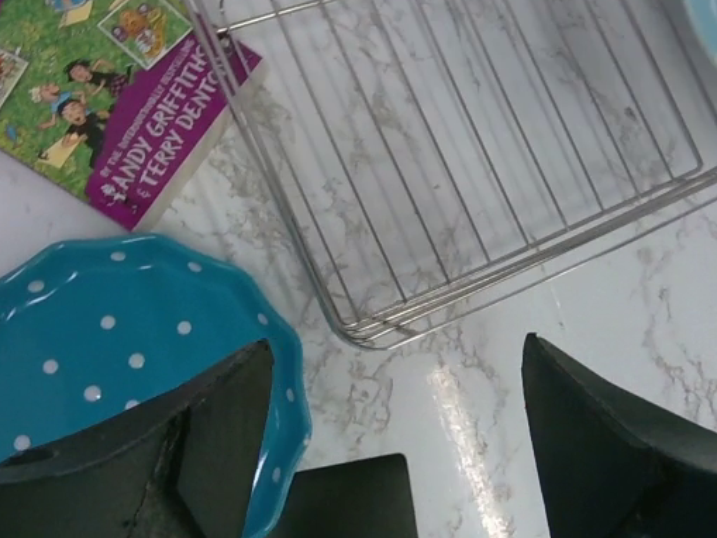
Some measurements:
Could you work out the distance between the spot at (231, 373) and the spot at (82, 49) (cm)? A rough figure will do. Roughly 29 cm.
Could you work out the distance between the spot at (585, 341) and the spot at (272, 530) (cm)? A rough figure will do. Roughly 23 cm.
Could you work out the distance between the spot at (289, 47) and the spot at (217, 196) (cm)? A rough figure will do. Roughly 11 cm.
please estimate depth for the spot at (82, 49)
Measure in cm. A rough figure will do. Roughly 33 cm.
How much distance separates the camera from the spot at (272, 530) (cm)? A rough figure will do. Roughly 32 cm.
Which is nearer to us in this shot, the spot at (585, 341) or the spot at (73, 333)? The spot at (73, 333).
The spot at (217, 196) closer than 10 cm to the lens? (Y/N) N.
Could you check which is nearer to the camera, the spot at (231, 373) or the spot at (289, 47)? The spot at (231, 373).
